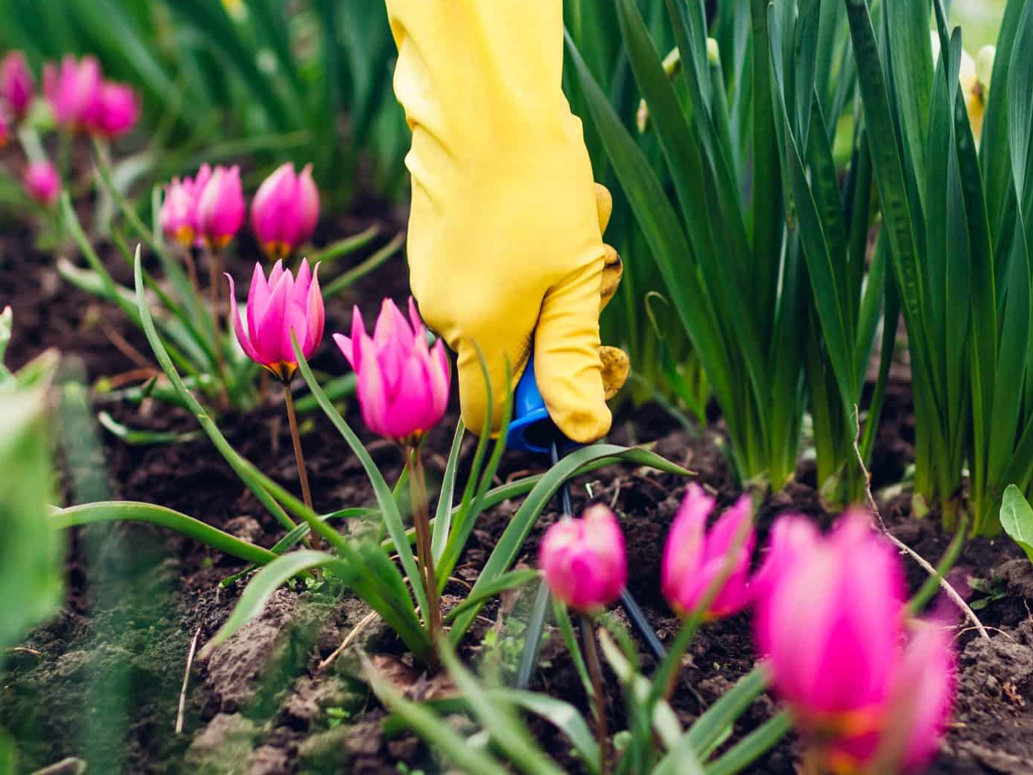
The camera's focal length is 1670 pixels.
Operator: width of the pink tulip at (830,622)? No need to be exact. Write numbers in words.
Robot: four centimetres
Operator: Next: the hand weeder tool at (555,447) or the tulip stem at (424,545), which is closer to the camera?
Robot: the tulip stem
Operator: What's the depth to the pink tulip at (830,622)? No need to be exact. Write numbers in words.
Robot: forty-three centimetres
